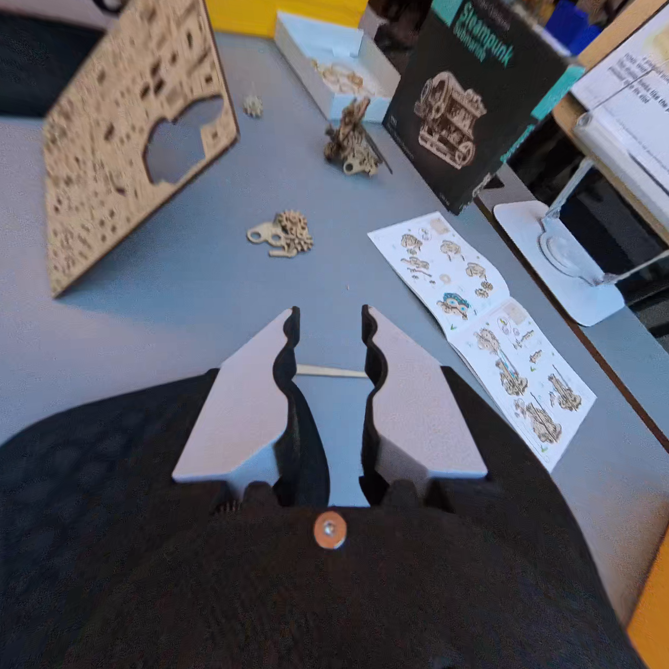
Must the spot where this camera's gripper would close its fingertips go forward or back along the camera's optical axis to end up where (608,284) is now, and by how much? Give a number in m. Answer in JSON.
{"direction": "forward", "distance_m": 0.301}

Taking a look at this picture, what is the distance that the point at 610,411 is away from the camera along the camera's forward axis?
13.23 inches

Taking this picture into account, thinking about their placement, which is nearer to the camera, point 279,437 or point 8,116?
point 279,437

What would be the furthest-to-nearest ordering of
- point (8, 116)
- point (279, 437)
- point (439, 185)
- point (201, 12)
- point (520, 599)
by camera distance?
1. point (439, 185)
2. point (8, 116)
3. point (201, 12)
4. point (279, 437)
5. point (520, 599)

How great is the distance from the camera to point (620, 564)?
25.2 centimetres

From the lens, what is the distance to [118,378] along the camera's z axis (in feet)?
0.62

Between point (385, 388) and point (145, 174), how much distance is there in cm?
17.8

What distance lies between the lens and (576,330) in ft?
1.27

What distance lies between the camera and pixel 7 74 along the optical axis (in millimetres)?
233

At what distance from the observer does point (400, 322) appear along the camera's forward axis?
292 millimetres

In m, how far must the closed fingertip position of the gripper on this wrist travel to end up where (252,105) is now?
0.34

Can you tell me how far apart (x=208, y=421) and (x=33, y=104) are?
36.1cm

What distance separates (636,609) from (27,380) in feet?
1.60

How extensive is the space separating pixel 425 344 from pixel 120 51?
0.32 m

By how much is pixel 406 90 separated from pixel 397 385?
477 mm

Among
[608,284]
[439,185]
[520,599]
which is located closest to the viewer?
[520,599]

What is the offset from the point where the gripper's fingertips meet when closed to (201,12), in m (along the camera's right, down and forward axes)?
(-0.067, -0.153, -0.008)

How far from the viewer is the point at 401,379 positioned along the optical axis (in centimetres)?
8.9

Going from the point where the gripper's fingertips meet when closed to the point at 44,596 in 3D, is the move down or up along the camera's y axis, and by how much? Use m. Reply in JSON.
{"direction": "down", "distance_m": 0.134}

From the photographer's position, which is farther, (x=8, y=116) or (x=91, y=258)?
(x=8, y=116)

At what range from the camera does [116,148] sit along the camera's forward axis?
17.5cm

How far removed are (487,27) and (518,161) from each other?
1881mm

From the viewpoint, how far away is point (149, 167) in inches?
10.49

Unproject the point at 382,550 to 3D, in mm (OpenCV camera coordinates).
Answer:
(8, 37, 48)

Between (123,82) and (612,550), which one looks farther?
(612,550)

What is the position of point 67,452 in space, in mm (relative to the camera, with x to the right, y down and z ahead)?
(-145, 64, 153)

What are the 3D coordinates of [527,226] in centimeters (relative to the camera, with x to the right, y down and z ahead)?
(31.1, -17.4, 45.3)
